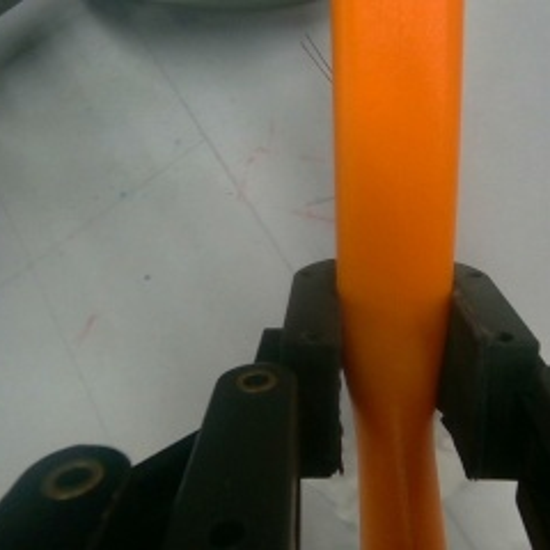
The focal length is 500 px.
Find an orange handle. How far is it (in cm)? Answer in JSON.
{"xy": [395, 35], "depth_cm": 7.8}
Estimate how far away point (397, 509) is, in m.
0.095
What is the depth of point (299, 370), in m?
0.077
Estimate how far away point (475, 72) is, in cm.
18.7
